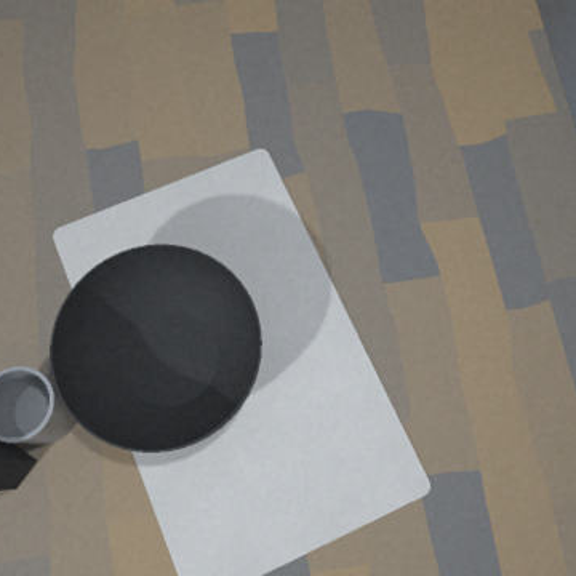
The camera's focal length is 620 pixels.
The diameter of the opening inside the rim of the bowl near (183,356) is 18.0 cm.
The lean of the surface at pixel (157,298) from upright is 52°.
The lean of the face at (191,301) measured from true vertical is 53°.
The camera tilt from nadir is 16°.
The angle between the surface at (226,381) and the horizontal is 40°.
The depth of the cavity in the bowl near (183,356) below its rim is 7.4 cm.
